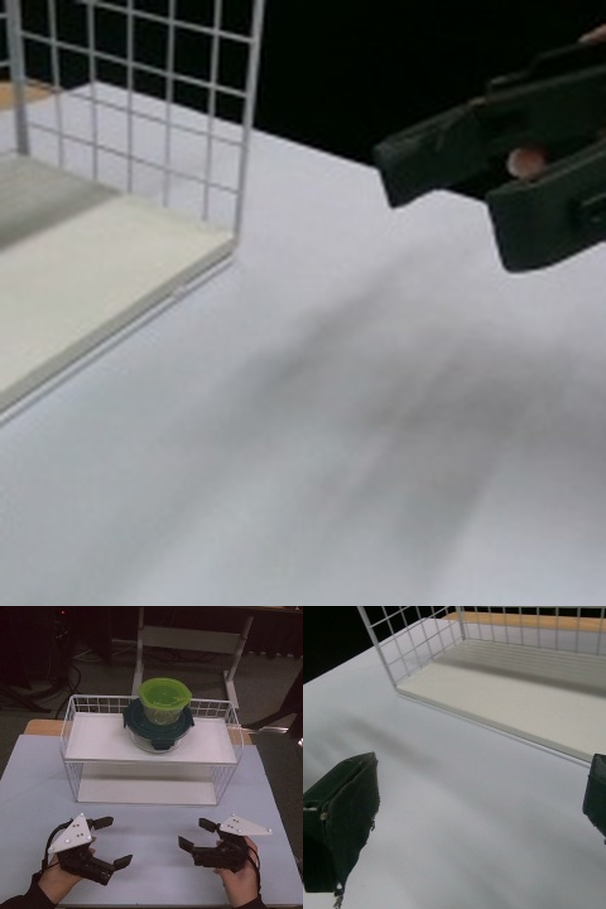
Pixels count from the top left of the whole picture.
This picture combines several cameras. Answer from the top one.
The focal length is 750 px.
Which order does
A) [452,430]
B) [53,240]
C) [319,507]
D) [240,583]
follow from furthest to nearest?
1. [53,240]
2. [452,430]
3. [319,507]
4. [240,583]

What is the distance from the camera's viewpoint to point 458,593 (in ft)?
0.810

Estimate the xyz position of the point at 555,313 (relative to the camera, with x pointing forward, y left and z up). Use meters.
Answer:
(0.416, -0.138, -0.006)

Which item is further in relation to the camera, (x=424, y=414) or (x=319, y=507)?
(x=424, y=414)

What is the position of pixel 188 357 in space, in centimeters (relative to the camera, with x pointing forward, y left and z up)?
(33.3, 5.1, -2.5)

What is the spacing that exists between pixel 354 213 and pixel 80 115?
22.8 centimetres

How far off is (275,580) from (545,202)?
0.144m

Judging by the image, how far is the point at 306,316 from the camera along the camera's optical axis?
37.7 centimetres

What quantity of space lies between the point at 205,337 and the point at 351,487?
4.19 inches

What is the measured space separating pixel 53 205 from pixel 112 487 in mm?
197

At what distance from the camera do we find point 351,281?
0.412 m

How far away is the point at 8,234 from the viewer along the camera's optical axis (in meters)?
0.376

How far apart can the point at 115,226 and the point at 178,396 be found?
0.413ft

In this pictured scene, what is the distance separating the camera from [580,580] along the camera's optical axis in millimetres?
260

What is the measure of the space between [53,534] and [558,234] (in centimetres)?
18.1

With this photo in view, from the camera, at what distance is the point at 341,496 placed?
0.908ft

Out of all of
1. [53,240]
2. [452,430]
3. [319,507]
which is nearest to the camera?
[319,507]

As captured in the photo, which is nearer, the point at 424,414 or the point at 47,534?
the point at 47,534

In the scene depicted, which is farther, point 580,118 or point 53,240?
point 53,240

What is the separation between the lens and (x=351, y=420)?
315 millimetres

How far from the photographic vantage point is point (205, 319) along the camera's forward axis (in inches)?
14.24

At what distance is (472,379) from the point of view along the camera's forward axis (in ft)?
1.155

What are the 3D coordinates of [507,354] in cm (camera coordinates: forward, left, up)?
(37.5, -10.1, -2.6)
